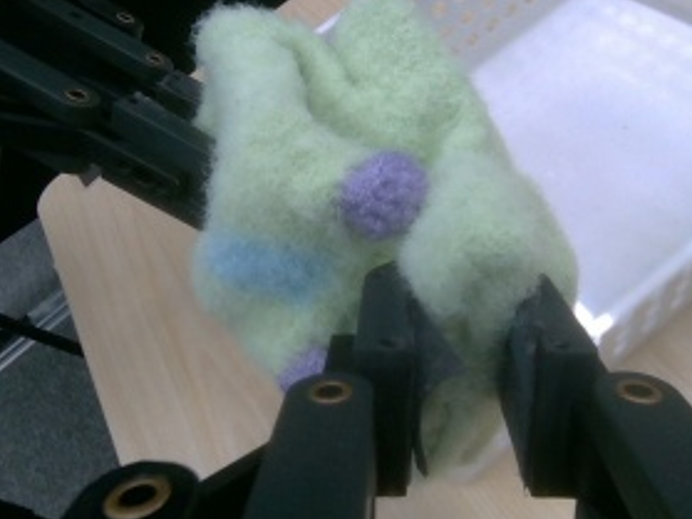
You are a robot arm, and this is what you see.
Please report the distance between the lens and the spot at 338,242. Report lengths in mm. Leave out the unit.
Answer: 90
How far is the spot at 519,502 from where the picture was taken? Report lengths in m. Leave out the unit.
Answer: 0.209
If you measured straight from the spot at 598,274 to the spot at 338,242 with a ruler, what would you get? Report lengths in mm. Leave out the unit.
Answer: 188
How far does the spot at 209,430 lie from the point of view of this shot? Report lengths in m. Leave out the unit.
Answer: 0.283
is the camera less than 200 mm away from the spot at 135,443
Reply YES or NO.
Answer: NO
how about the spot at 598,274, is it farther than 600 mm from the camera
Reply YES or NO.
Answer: NO
